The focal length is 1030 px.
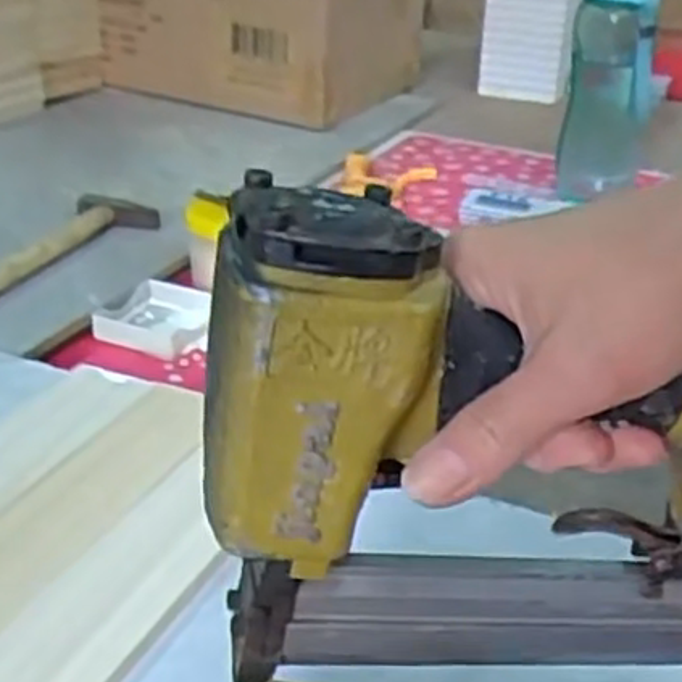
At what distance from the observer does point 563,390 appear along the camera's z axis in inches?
11.20

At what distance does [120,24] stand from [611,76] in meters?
0.595

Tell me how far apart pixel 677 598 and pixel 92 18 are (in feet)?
3.600

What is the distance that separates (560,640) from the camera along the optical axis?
35.9cm

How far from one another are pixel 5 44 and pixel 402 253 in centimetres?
96.8

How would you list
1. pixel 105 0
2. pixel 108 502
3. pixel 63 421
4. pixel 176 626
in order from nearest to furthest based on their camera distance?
pixel 176 626 → pixel 108 502 → pixel 63 421 → pixel 105 0

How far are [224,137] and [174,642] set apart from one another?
77.2cm

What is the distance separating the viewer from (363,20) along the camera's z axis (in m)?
1.212

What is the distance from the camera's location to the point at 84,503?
53.3 centimetres

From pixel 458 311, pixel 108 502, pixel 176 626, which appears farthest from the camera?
pixel 108 502

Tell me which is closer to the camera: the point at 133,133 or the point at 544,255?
the point at 544,255

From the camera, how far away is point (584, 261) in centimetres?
29.2

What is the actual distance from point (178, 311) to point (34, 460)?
0.247 m

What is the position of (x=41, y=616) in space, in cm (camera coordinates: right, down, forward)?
(-13.2, 12.2, 45.4)

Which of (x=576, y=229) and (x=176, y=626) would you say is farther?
(x=176, y=626)

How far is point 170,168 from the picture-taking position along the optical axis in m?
1.028

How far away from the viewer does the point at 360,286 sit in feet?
0.890

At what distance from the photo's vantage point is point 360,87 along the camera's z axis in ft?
4.173

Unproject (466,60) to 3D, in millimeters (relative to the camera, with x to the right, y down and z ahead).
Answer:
(192, -428, 1572)

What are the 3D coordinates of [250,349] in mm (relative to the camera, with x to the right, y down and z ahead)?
(-24, 2, 269)

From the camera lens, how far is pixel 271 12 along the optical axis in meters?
1.157

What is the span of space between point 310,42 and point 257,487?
38.87 inches

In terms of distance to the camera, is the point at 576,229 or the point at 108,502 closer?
the point at 576,229
